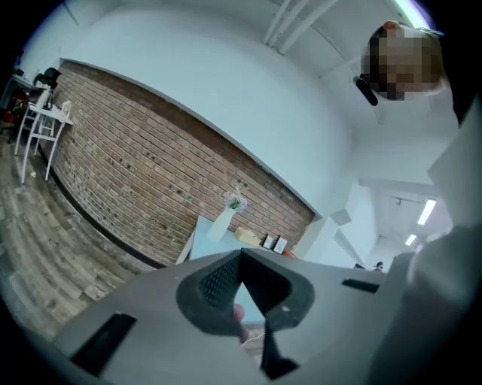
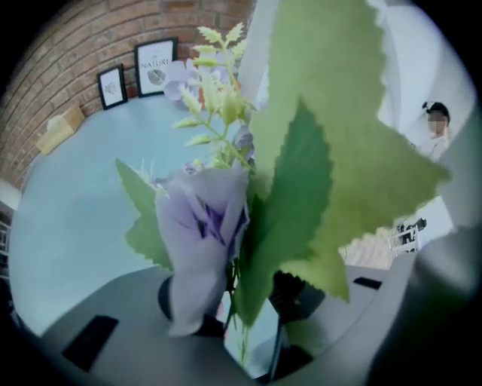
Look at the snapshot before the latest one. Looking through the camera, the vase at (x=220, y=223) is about 0.67 m away.
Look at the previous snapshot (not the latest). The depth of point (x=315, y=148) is 1.08 m.
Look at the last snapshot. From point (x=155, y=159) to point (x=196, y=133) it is 0.10 m.
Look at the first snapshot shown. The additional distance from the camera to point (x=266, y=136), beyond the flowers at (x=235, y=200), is 0.23 m.
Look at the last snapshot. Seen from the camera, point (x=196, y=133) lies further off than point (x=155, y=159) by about 0.05 m.
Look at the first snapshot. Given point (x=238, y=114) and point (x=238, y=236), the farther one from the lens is point (x=238, y=236).
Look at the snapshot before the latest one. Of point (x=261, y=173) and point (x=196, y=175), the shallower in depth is point (x=196, y=175).
